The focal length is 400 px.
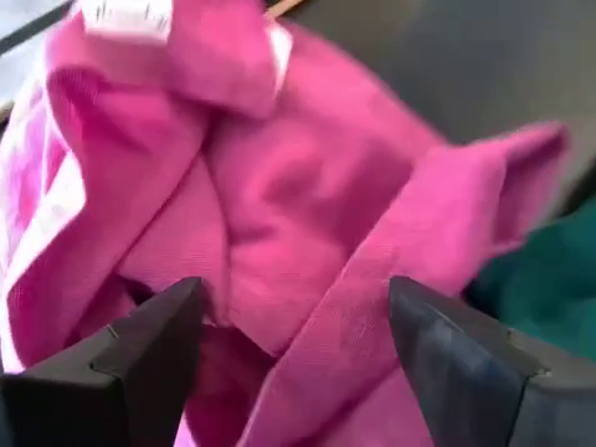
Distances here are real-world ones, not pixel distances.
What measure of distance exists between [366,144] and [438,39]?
5.05 inches

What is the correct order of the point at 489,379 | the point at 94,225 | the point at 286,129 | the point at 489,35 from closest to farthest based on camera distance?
the point at 489,379 → the point at 94,225 → the point at 286,129 → the point at 489,35

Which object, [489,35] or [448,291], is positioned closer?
[448,291]

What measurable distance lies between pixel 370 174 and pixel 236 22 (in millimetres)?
57

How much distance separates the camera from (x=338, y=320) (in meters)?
0.104

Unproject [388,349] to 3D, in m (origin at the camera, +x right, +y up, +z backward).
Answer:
(0.024, -0.033, -0.109)

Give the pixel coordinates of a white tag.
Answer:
(128,15)

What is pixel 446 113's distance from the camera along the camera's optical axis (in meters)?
0.190

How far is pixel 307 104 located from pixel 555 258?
10.0 cm

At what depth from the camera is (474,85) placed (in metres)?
0.199

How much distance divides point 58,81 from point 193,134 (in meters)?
0.035

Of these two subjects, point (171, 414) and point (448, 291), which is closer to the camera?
point (171, 414)

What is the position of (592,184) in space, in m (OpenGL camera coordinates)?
(0.122, 0.016, -0.177)

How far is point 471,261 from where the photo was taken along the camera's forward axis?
0.108 meters

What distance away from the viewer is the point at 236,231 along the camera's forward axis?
111 mm

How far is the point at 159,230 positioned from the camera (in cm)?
10.5

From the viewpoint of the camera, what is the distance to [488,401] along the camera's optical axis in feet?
0.229

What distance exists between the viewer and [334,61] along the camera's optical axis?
0.429ft
